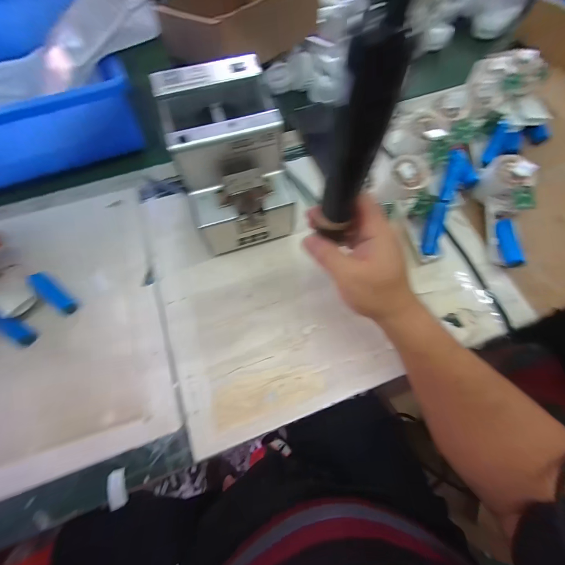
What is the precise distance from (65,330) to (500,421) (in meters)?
0.493

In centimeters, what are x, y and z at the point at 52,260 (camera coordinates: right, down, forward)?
(-32.5, -3.1, 37.1)

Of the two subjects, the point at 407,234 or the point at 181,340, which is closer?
the point at 181,340

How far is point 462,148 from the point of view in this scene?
17.11 inches

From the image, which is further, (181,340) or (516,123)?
(516,123)

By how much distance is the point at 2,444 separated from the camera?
30.4 cm

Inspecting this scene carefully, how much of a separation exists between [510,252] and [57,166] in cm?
74.9

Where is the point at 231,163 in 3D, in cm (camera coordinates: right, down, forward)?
(-6.2, -14.5, 31.9)

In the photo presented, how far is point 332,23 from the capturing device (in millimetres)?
536

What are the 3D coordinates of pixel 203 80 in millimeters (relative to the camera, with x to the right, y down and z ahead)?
(-93, -236, 307)

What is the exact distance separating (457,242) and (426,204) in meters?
0.086

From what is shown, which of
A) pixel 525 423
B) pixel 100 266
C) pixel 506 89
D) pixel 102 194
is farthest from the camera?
pixel 506 89

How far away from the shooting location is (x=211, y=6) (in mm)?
628

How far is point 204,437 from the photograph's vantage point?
303 millimetres

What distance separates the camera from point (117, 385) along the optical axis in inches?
12.99

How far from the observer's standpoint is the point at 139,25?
37.2cm

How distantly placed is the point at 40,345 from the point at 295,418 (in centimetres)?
33.8

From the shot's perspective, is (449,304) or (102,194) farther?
(102,194)

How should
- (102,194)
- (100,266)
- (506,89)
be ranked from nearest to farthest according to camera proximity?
(100,266) < (102,194) < (506,89)

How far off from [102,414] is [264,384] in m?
0.200

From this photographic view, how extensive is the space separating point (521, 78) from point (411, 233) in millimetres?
376

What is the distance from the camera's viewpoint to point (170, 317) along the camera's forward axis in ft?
1.167

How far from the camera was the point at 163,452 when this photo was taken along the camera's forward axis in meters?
0.301
